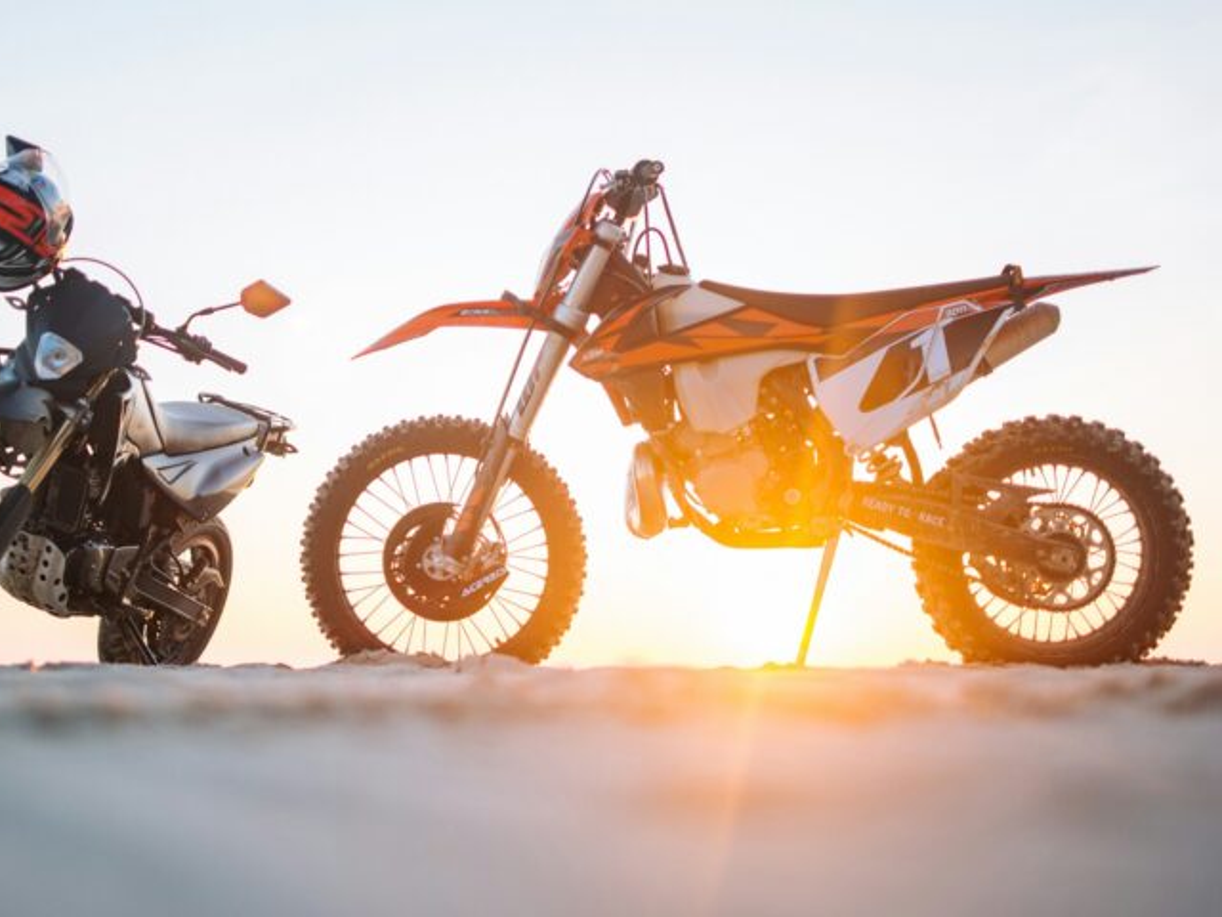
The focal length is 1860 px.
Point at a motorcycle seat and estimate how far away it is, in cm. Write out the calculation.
Location: (850, 302)
Endpoints: (701, 287), (1003, 287)
Span in the image = 1003 - 701 = 302 px
Real span: about 71.9 cm
Depth = focal length * real span / span in the image = 1860 * 71.9 / 302 = 442.8 cm
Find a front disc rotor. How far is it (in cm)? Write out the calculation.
Location: (424, 572)
Endpoints: (392, 532), (484, 606)
Span in the image = sqrt((484 - 392)^2 + (606 - 532)^2) = 118 px
Real span: about 29.1 cm
Depth = focal length * real span / span in the image = 1860 * 29.1 / 118 = 458.7 cm
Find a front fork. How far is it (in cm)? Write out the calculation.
Location: (531, 396)
Endpoints: (451, 560), (615, 224)
Span in the image = sqrt((615 - 451)^2 + (560 - 224)^2) = 374 px
Real span: about 94.6 cm
Depth = focal length * real span / span in the image = 1860 * 94.6 / 374 = 470.5 cm
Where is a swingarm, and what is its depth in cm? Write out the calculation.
Location: (965, 520)
Endpoints: (850, 495), (1083, 549)
Span in the image = sqrt((1083 - 850)^2 + (549 - 495)^2) = 239 px
Real span: about 55.2 cm
Depth = focal length * real span / span in the image = 1860 * 55.2 / 239 = 429.6 cm
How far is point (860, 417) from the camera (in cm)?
428.7
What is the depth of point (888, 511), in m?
4.31
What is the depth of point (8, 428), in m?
4.29
